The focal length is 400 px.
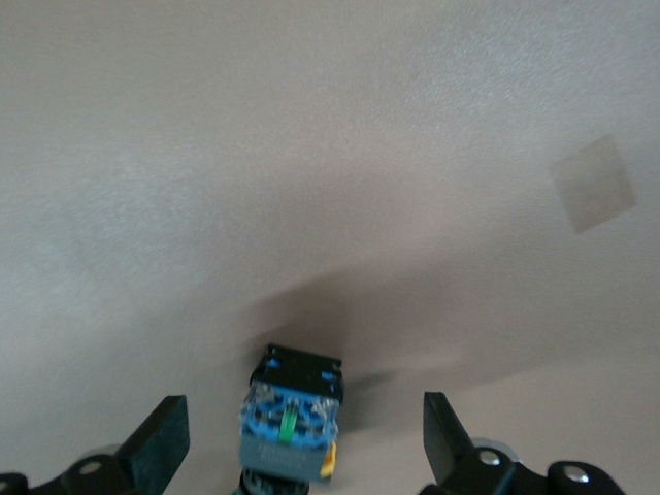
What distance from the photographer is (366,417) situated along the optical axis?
0.176 meters

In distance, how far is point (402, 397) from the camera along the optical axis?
17.2cm

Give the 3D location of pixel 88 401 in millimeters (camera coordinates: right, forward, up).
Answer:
(-112, 181, -68)

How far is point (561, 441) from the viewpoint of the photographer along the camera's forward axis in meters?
0.173

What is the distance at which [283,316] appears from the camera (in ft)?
0.541

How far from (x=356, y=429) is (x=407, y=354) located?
0.144 ft

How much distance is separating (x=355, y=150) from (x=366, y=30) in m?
0.040

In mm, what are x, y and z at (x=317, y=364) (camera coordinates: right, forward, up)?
(-7, 163, -46)

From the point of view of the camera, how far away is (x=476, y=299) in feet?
0.518

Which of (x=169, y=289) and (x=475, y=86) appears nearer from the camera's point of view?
(x=475, y=86)

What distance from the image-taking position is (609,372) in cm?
16.3

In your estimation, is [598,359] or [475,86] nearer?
[475,86]

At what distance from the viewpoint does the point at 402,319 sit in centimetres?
16.2

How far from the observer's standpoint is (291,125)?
0.144m

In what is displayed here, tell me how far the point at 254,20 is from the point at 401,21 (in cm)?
5.0

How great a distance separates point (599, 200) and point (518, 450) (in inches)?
4.42
